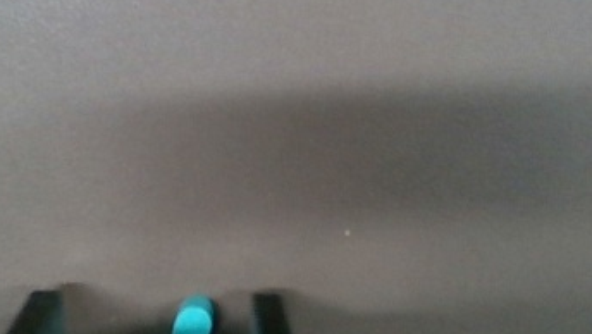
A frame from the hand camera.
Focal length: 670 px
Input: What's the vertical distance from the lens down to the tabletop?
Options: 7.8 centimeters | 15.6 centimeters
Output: 15.6 centimeters
